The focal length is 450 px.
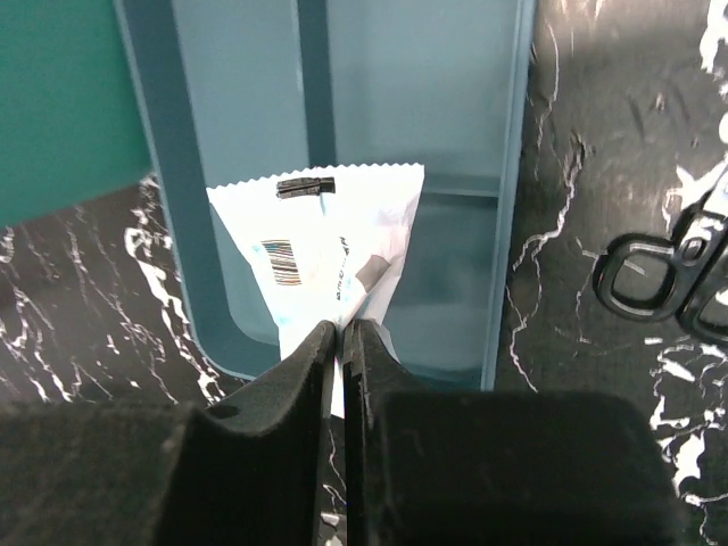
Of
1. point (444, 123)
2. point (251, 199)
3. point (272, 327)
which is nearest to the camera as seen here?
point (251, 199)

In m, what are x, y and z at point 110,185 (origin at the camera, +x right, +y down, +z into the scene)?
(-0.117, -0.042, 0.205)

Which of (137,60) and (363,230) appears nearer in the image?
(363,230)

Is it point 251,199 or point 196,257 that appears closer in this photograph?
point 251,199

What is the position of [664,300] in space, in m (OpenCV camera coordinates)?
(0.113, 0.009, 0.167)

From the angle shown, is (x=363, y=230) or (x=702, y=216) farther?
(x=702, y=216)

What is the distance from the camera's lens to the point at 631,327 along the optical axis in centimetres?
18.1

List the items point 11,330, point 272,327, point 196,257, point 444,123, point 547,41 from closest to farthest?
1. point 547,41
2. point 444,123
3. point 196,257
4. point 272,327
5. point 11,330

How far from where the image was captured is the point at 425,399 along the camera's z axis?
1.40 inches

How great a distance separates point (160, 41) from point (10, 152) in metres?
0.076

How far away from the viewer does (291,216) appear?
12.7 centimetres

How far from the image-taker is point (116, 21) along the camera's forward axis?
0.180m

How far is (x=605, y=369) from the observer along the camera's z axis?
0.630 ft

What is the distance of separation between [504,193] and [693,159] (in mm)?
66

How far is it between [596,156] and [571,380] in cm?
9.9

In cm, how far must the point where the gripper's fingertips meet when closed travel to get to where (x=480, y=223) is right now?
7.6

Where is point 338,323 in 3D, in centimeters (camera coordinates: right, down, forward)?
(-0.8, 1.5, 14.3)

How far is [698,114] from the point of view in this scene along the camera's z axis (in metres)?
0.144

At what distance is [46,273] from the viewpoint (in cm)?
31.3

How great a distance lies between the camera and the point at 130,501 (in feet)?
0.096

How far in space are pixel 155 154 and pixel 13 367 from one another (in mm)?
323

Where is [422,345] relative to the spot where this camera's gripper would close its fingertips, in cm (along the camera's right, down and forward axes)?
(3.6, 1.6, 7.0)

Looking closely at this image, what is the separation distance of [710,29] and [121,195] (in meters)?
0.274

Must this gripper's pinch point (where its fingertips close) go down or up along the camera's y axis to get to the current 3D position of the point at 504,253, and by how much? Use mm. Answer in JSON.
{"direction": "up", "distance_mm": 25}

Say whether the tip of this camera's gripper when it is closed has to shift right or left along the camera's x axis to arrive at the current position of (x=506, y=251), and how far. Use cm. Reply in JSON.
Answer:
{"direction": "right", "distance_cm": 5.8}

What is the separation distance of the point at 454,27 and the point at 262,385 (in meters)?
0.140

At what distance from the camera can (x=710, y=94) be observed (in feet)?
0.462
